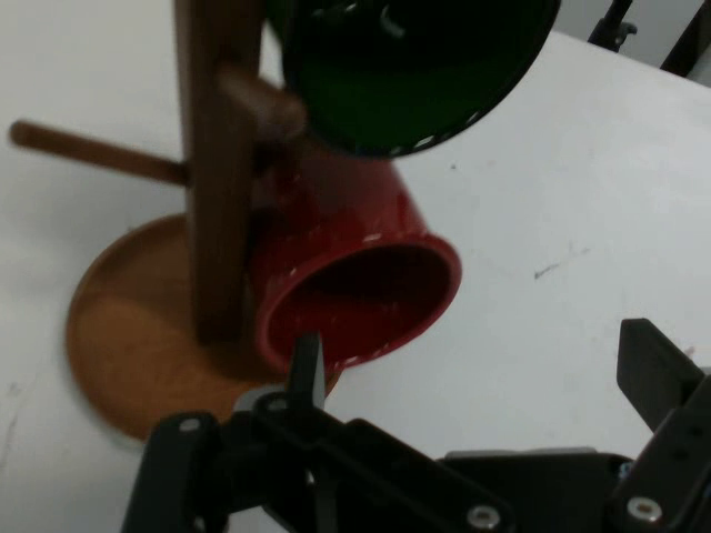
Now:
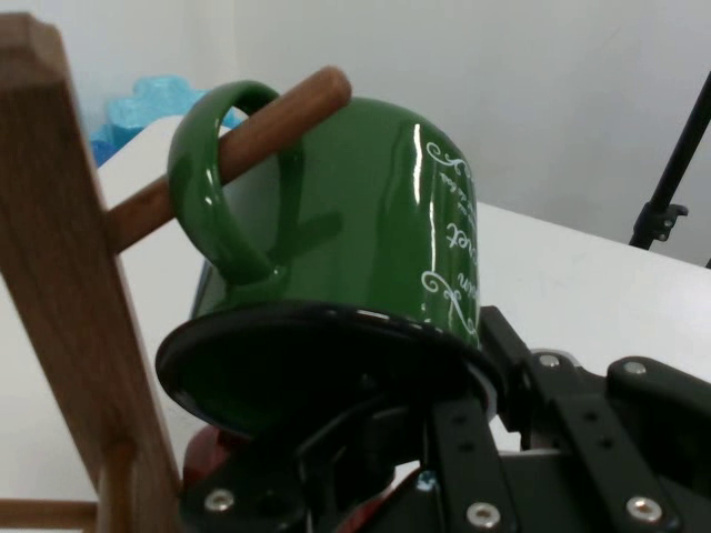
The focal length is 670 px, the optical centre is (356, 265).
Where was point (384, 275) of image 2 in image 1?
out of view
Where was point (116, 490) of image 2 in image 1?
[245, 81]
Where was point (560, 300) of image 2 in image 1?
[529, 90]
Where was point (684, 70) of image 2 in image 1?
out of view
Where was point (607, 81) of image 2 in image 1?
out of view
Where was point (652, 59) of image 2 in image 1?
out of view
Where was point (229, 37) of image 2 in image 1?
out of view
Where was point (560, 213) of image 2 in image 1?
hidden
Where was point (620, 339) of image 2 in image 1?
[580, 125]
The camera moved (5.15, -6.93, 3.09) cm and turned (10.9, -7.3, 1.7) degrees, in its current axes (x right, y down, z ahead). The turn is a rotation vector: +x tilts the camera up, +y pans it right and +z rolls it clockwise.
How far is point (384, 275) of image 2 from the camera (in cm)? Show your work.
Same point in image 1: out of view, so can't triangulate
Estimated depth ≈ 13.9 cm
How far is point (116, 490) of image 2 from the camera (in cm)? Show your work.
Same point in image 1: (245, 81)
Lens distortion: small
Corrected for the turn = (245, 81) rotated by (-10.9, 7.3, -1.7) degrees = (330, 216)
Shift in y = 216 − 490 = -274 px
Pixels from centre = 216 − 265 = -49 px
Depth = (focal length × move down − pixels from centre × move ahead) ÷ shift = (670 × (-6.93) − (-49) × 3.09) ÷ (-274) = (-4643.1 − (-151.41)) ÷ (-274) = -4491.69 ÷ (-274) = 16.4 cm
